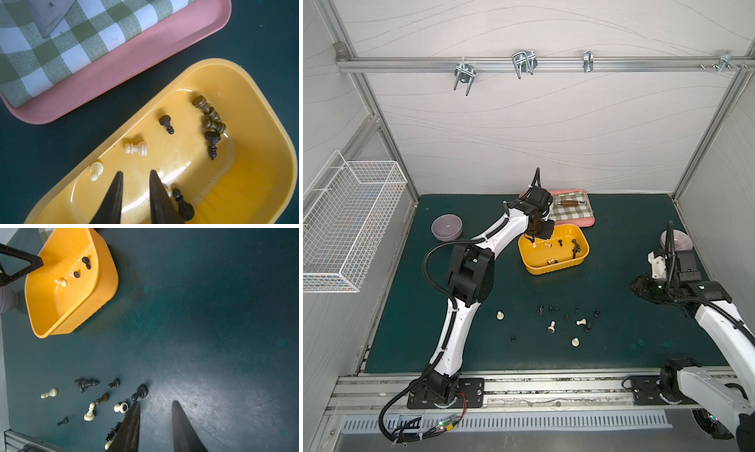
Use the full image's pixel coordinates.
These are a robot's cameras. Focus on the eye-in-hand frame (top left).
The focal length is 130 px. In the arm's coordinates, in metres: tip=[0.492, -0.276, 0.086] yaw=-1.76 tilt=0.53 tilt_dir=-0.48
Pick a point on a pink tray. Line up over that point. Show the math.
Pink tray: pixel (132, 64)
Spot straight below the gripper: (128, 154)
Error right in the picture ≈ 0.006 m
Error up in the picture ≈ 0.106 m
Picture right, in the arm's axes = (cos(yaw), sin(yaw)) = (cos(-1.76), sin(-1.76)) = (-0.188, -0.982)
Picture up, in the arm's axes = (-sin(yaw), cos(yaw)) = (0.982, -0.188)
Move = error right × picture right + error up × picture up = 0.006 × (-0.188, -0.982) + 0.106 × (0.982, -0.188) = (0.103, -0.026) m
Target = tip + move = (0.492, -0.276) + (0.103, -0.026) = (0.595, -0.302) m
Distance to move = √(0.103² + (-0.026)²) = 0.106 m
Lined up before the move (within 0.02 m)? 0.106 ≥ 0.02, so no
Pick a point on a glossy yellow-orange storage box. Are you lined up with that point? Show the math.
Glossy yellow-orange storage box: pixel (261, 108)
Spot straight below the gripper: (128, 154)
Error right in the picture ≈ 0.128 m
Error up in the picture ≈ 0.051 m
Picture right, in the arm's axes = (cos(yaw), sin(yaw)) = (cos(-1.76), sin(-1.76)) = (-0.188, -0.982)
Picture up, in the arm's axes = (-sin(yaw), cos(yaw)) = (0.982, -0.188)
Move = error right × picture right + error up × picture up = 0.128 × (-0.188, -0.982) + 0.051 × (0.982, -0.188) = (0.026, -0.135) m
Target = tip + move = (0.492, -0.276) + (0.026, -0.135) = (0.518, -0.411) m
Distance to move = √(0.026² + (-0.135)²) = 0.137 m
Lined up (within 0.02 m)? 0.137 ≥ 0.02, so no
